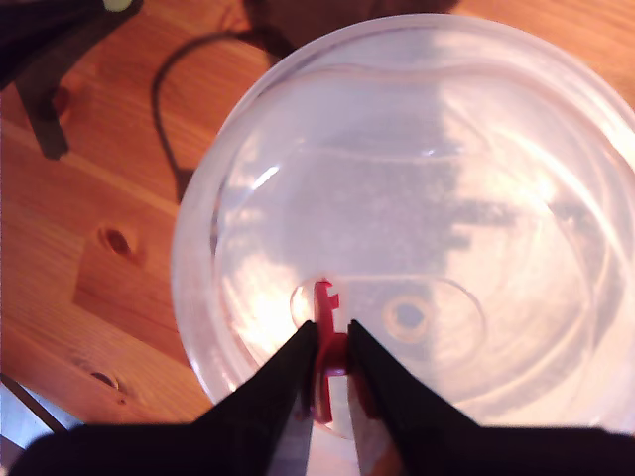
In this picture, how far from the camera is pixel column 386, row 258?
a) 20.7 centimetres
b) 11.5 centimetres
a
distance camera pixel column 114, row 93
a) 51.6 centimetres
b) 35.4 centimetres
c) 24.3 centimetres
c
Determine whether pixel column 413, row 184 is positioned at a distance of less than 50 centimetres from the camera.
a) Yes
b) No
a
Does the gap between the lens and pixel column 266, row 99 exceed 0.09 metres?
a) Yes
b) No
a
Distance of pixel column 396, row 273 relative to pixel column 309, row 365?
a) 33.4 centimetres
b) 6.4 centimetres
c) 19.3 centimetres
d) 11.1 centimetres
d
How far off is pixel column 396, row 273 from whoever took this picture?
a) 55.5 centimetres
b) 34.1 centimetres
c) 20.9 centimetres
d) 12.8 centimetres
c
